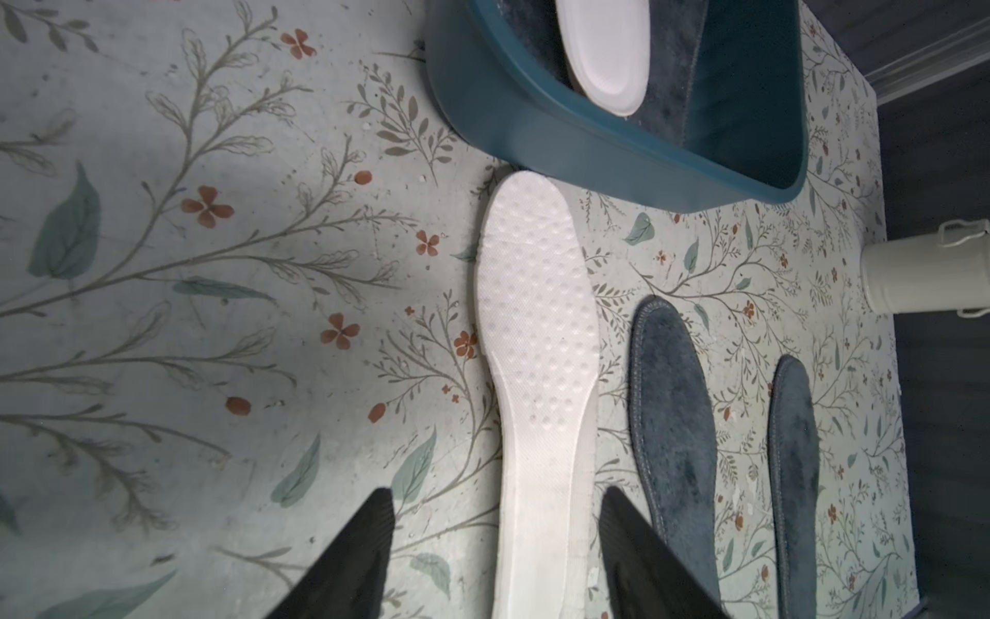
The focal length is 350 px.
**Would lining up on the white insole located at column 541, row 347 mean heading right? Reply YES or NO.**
YES

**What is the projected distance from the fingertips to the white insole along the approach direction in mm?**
93 mm

